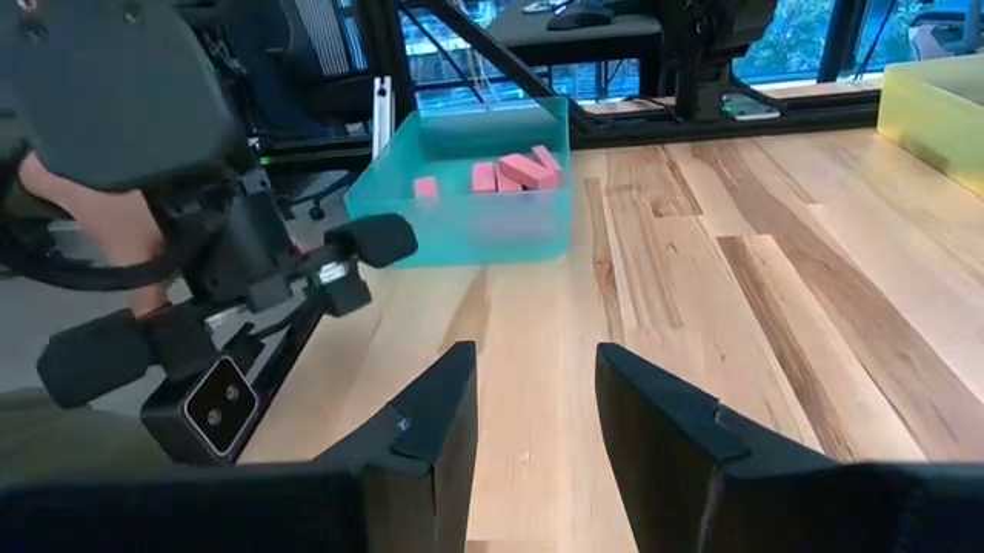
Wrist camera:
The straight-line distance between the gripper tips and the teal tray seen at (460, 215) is 30 centimetres.
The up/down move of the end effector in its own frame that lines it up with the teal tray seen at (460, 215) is 4 centimetres down.
